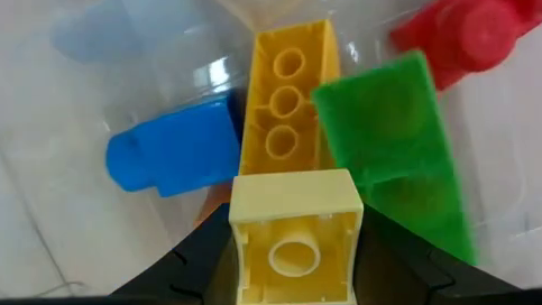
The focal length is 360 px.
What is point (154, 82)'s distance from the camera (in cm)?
17.1

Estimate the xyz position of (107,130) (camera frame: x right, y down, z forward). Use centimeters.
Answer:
(-8.0, -1.1, 17.7)

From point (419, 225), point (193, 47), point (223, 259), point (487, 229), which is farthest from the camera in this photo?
point (487, 229)

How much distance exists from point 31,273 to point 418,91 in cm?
21.7

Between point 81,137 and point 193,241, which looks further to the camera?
point 81,137

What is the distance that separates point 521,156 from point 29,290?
0.271 metres

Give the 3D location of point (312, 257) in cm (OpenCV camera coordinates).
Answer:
(1.0, 2.6, 8.9)

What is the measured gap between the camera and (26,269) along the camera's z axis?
7.85 inches

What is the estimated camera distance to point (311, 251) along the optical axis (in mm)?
89

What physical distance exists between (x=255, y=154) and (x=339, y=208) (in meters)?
0.052

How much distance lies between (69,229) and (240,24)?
0.139 metres

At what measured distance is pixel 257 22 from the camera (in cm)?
16.3

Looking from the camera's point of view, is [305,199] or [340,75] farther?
[340,75]

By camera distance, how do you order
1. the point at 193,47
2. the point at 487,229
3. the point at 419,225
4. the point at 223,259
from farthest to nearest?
the point at 487,229 > the point at 193,47 > the point at 419,225 > the point at 223,259

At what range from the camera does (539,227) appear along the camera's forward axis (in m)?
0.186

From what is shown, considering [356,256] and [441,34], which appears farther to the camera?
[441,34]

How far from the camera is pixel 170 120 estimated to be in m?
0.140

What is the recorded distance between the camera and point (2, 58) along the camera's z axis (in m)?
0.169

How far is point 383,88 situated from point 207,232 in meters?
0.070

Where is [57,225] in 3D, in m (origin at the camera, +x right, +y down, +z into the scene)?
(-0.114, 0.039, 0.192)

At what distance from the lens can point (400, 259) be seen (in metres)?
0.070

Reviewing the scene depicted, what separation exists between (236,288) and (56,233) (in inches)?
5.86

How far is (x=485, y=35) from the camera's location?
0.410ft
